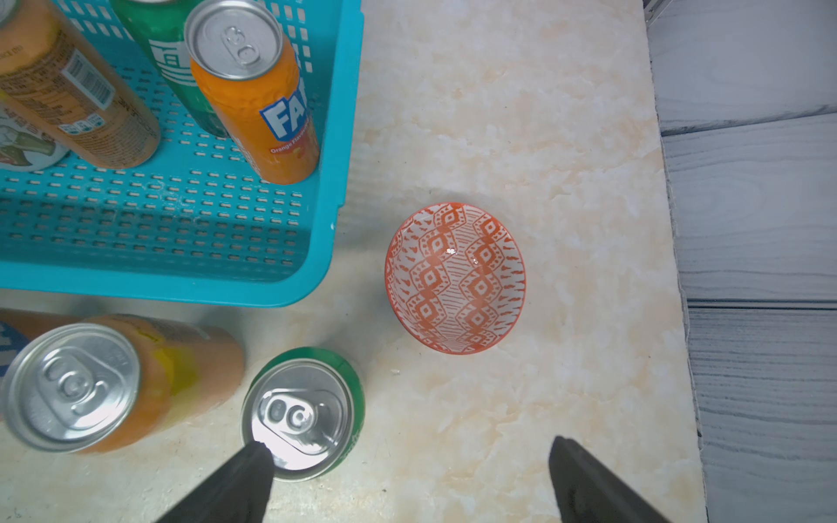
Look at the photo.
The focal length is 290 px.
Input: Distance of the end green can at [303, 409] from the gripper fingertips?
Output: Approximately 0.077 m.
Input: By how much should the gripper move forward to bring its tips level with the turquoise basket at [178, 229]?
Output: Approx. 0.184 m.
Input: In 3D, how far are the fingertips from the small patterned dish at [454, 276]?
Output: My estimate: 0.194 m.
